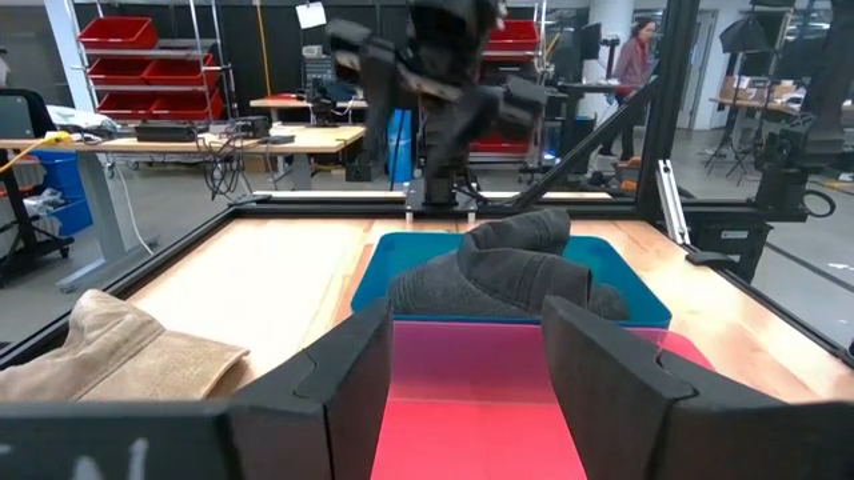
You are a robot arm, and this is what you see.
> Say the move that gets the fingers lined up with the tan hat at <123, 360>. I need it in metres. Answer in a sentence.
Jog 0.252 m to the left and 0.145 m down.
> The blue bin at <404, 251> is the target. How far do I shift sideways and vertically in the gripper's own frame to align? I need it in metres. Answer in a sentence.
To center the blue bin at <404, 251> on the tool axis, the gripper moves 0.042 m to the left and 0.128 m down.
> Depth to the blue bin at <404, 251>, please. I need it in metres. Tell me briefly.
Estimated at 0.514 m.
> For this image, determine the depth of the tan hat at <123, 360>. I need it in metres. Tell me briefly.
Close to 0.335 m.
